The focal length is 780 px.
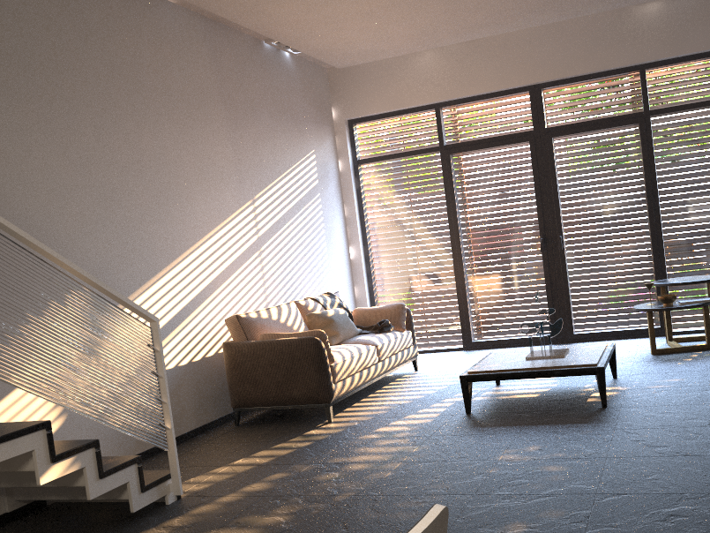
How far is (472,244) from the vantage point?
9.13 meters

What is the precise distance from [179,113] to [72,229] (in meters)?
1.69

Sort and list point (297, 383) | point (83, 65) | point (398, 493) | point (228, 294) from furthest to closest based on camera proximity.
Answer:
point (228, 294), point (297, 383), point (83, 65), point (398, 493)

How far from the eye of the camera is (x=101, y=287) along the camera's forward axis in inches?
160

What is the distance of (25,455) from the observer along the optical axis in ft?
12.1

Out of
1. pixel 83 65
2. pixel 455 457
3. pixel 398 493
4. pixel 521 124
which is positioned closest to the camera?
pixel 398 493

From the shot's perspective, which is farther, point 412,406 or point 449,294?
point 449,294

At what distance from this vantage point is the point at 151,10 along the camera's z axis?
6369 mm

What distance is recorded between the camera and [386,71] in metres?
9.22

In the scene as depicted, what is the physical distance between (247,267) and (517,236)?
332 centimetres

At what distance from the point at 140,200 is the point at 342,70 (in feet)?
13.8

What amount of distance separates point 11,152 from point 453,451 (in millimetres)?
3261

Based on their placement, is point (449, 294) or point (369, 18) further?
point (449, 294)

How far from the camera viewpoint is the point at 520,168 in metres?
8.86

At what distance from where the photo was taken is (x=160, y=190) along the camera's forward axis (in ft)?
20.3

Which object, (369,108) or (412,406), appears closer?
(412,406)

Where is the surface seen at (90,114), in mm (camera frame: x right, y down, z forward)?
(-1839, -1057, 5567)

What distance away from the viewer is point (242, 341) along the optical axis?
21.0 ft

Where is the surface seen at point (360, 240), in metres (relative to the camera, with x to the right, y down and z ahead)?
(0.07, -0.31, 9.50)

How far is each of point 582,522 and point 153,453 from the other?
3.46 meters

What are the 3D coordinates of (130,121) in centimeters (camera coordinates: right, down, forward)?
(-167, -108, 597)

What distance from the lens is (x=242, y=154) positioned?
24.3ft

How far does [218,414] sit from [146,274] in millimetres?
1402
